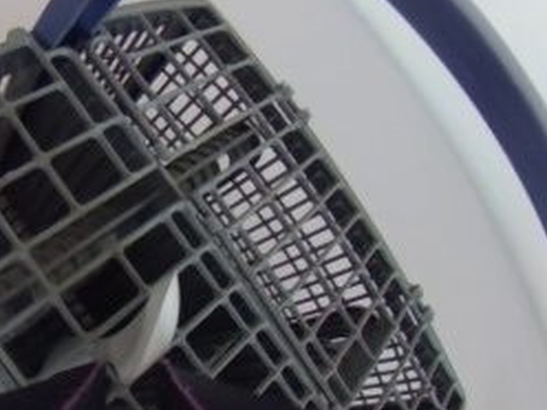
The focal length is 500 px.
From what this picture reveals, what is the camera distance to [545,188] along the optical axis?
0.278ft

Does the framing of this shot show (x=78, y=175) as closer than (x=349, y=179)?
Yes

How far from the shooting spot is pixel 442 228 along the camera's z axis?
499 mm

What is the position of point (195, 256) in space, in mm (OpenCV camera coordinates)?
(-22, 15, 140)

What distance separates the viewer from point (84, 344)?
0.104 meters

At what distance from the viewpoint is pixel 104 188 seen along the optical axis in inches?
5.19

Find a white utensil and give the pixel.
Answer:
(142, 322)

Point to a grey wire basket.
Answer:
(5, 203)

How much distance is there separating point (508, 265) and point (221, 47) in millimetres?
540

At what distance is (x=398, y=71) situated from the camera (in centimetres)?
57.1

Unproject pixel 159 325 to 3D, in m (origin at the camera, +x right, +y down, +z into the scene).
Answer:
(-0.024, 0.026, 0.105)

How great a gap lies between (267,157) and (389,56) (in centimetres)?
44.5

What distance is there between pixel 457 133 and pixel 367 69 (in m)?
0.154

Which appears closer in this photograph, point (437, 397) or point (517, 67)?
point (517, 67)

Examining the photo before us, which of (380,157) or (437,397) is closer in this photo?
(437,397)

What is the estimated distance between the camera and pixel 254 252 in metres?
0.156

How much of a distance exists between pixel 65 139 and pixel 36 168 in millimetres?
15

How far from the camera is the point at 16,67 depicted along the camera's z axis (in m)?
0.127

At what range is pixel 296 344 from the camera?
0.503 ft
